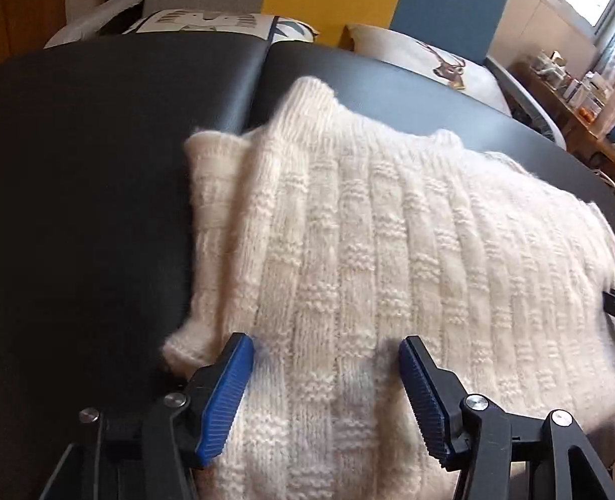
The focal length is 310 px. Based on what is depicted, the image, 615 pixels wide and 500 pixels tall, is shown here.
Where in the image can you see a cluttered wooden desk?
[583, 130]

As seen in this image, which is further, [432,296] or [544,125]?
[544,125]

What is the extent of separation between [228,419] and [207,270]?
7.2 centimetres

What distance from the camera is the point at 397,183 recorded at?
0.170 m

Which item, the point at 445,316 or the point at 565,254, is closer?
the point at 445,316

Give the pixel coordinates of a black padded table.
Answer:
[49, 207]

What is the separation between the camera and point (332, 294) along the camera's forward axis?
13.1cm

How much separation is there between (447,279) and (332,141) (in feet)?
0.350

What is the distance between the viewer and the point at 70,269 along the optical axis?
0.489ft

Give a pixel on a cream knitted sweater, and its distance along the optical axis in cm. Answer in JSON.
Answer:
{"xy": [401, 232], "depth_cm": 15.3}

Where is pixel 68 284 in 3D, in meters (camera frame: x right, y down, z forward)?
(-0.144, 0.020, 0.144)

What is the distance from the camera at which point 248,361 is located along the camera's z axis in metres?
0.110

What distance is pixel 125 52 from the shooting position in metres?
0.306

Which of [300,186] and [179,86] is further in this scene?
[179,86]

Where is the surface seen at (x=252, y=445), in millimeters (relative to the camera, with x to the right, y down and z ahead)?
(-21, 70, 95)

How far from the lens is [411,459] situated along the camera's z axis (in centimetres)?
9.6

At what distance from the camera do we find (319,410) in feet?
0.353

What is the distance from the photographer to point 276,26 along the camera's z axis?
1.956 ft

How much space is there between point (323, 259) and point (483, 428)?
0.316 ft

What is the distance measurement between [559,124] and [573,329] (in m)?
1.318
